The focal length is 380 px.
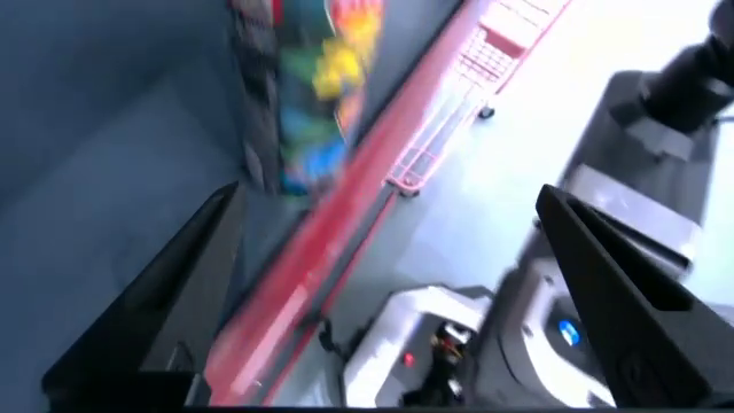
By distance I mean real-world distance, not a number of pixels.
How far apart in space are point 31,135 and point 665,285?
0.323m

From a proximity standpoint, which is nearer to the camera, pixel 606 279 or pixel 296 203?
pixel 606 279

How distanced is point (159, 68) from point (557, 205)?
0.912 ft

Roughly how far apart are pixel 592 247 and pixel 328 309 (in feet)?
3.557

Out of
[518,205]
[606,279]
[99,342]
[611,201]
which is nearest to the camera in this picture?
[99,342]

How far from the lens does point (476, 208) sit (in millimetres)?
1419

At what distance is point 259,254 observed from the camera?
235mm

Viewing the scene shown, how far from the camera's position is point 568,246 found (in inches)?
4.27

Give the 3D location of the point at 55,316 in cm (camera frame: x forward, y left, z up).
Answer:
(20.2, 16.7, -5.5)

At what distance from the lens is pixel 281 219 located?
24.5 cm

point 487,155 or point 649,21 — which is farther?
point 649,21

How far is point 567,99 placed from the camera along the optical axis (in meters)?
1.741

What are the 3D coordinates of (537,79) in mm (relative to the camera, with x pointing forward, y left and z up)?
(1730, -789, 616)

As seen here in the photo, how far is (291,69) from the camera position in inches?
5.77

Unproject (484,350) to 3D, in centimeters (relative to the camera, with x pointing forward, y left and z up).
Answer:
(35.7, -11.2, -13.0)

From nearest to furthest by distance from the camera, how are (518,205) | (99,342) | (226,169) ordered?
(99,342)
(226,169)
(518,205)

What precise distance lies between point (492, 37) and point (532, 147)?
1018mm

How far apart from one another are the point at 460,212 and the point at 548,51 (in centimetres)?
103.5

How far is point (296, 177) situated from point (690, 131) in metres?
0.486

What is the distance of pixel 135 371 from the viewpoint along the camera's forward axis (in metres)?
0.065

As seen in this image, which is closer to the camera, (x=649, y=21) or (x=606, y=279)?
(x=606, y=279)

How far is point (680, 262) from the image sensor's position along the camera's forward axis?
38.8 centimetres

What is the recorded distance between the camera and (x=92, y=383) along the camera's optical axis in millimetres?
63
